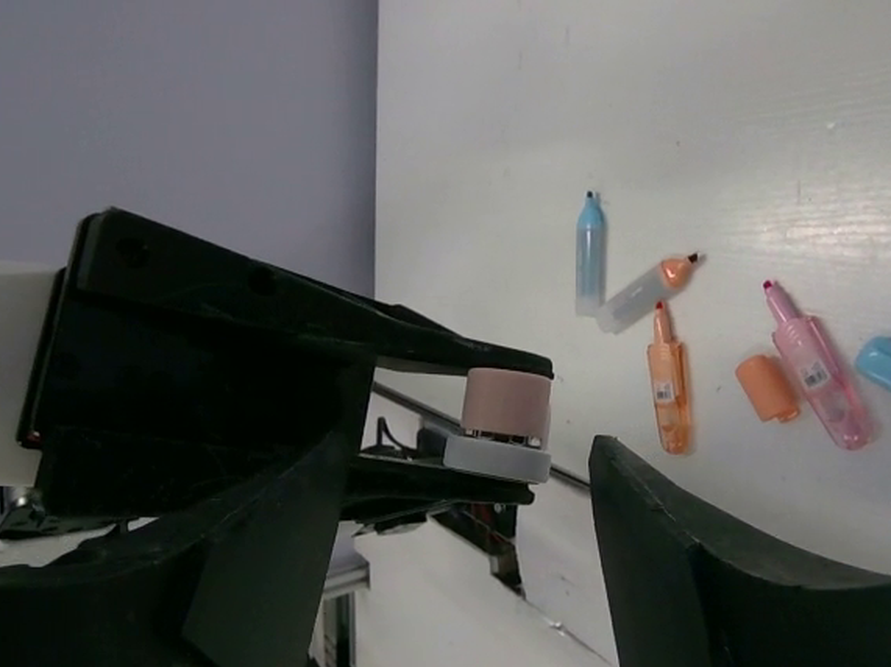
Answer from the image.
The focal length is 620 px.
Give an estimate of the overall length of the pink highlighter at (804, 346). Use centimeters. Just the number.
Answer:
11.3
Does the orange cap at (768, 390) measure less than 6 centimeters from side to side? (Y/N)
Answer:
Y
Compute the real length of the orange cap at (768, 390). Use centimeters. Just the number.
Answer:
4.5
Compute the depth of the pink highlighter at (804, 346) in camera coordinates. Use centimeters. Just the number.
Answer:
36.7
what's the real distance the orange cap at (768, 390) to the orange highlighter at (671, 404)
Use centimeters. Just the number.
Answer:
7.9
